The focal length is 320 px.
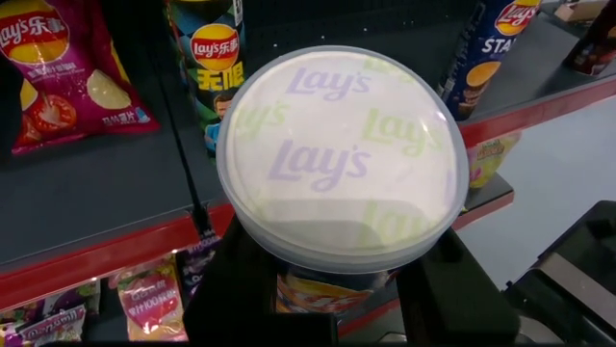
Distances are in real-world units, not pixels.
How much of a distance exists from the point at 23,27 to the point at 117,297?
1.762 ft

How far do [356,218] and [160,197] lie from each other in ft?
1.106

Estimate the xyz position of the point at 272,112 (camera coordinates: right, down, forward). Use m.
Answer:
(-0.009, -0.016, 0.076)

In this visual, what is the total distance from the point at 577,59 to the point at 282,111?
2.491ft

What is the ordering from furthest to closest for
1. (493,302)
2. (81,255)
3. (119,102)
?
1. (119,102)
2. (81,255)
3. (493,302)

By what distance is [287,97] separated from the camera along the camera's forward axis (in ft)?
0.258

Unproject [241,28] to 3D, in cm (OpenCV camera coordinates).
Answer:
(-6.3, -13.6, 28.2)

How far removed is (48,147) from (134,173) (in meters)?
0.128

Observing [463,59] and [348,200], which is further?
[463,59]

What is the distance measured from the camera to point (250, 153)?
71 millimetres

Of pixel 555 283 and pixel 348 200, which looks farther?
pixel 555 283

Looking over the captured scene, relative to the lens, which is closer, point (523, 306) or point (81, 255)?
point (81, 255)

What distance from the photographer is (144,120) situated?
416mm

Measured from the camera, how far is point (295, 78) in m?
0.082

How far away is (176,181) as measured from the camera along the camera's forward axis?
36.9 cm

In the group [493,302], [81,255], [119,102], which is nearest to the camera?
[493,302]

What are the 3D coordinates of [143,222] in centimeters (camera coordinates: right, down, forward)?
(-17.8, 4.6, 33.0)

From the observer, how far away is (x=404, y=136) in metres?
0.078

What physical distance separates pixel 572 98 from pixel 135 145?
2.394 ft

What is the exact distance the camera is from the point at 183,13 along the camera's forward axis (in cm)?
25.2

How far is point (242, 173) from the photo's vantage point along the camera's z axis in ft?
0.224

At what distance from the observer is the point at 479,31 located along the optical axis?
0.397 m
